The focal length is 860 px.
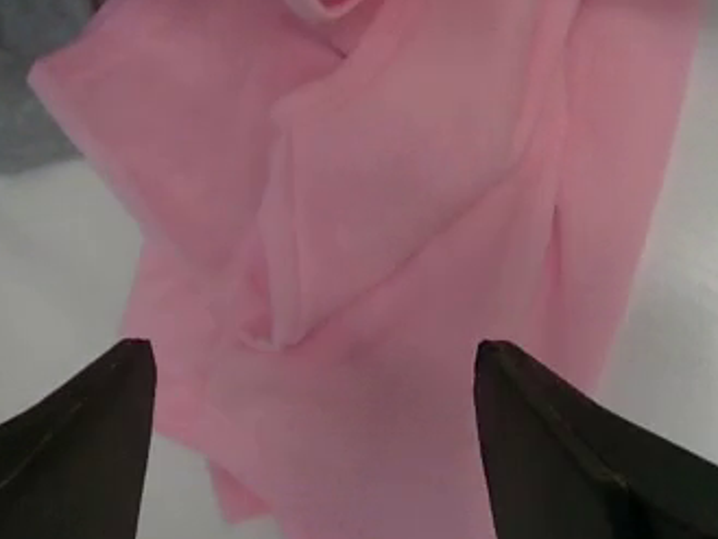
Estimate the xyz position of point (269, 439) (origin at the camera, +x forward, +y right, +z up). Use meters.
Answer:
(0.344, -0.036, -0.067)

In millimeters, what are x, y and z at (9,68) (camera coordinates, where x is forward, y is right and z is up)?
(397, -166, 95)

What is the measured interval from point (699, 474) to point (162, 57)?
0.301 m

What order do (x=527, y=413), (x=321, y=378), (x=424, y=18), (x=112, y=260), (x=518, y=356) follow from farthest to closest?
(x=112, y=260) → (x=321, y=378) → (x=424, y=18) → (x=518, y=356) → (x=527, y=413)

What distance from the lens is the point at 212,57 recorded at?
0.342m

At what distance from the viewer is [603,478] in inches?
3.43

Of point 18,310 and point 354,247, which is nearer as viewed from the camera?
point 354,247

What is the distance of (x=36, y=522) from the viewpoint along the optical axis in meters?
0.086

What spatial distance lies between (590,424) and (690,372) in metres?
0.208

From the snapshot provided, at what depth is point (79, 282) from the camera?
384 mm

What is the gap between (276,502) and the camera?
13.45 inches

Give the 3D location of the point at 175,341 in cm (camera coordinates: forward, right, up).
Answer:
(36.2, -7.8, -3.0)

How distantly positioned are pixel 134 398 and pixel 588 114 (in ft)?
0.748

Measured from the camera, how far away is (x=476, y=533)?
310mm

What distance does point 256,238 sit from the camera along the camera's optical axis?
0.322 metres

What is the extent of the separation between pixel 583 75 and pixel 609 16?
2.3cm

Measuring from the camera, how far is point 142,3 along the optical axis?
0.352 meters

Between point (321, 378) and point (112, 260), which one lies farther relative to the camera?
point (112, 260)

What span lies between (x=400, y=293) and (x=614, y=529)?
22.7 cm

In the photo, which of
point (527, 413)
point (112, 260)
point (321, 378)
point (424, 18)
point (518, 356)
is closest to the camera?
point (527, 413)

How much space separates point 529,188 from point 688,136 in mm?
57

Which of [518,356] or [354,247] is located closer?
[518,356]

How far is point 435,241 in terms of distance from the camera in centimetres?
30.4
